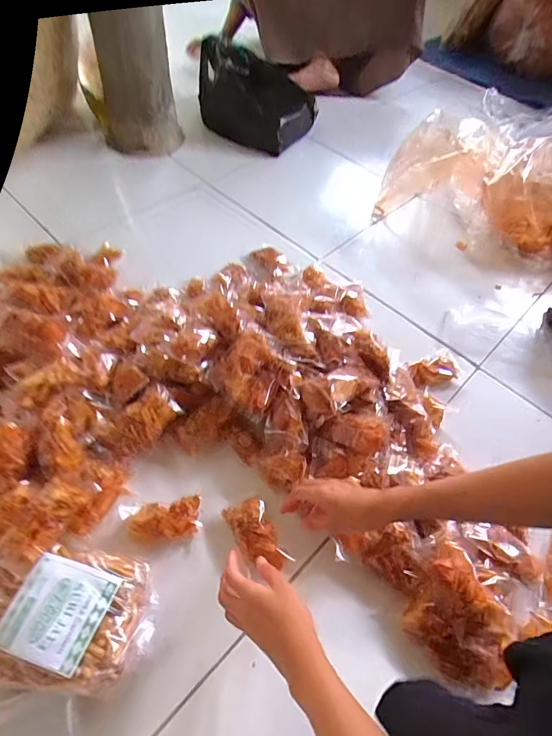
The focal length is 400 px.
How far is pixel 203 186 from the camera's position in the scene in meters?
1.011

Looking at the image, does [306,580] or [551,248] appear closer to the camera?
[306,580]

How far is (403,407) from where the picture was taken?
0.599 m

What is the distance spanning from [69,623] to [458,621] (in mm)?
438

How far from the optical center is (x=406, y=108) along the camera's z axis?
1350 mm

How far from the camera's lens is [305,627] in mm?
360

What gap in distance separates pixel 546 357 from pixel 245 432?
0.598 m

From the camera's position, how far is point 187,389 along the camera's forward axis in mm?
607

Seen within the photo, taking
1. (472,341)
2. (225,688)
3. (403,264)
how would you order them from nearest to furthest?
(225,688) < (472,341) < (403,264)

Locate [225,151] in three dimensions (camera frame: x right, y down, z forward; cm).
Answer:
(-15.6, -67.4, 125.4)

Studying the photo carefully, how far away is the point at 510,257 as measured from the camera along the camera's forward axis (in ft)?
2.951

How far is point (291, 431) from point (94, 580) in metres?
0.301

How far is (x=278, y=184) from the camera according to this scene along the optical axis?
1.282 meters

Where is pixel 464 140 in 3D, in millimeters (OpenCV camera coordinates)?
(536, -646, 1146)

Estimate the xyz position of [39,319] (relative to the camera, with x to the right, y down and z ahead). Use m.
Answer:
(-0.365, -0.075, 0.622)

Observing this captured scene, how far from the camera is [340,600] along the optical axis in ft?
1.684

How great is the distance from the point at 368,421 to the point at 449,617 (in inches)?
9.93

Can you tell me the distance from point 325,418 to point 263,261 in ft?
1.366

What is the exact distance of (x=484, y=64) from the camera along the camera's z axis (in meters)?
1.490

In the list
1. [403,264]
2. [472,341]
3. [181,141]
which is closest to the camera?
[472,341]

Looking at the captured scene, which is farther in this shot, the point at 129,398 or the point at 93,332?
the point at 93,332

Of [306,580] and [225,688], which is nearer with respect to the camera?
[225,688]

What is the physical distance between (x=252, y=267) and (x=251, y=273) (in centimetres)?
2.7
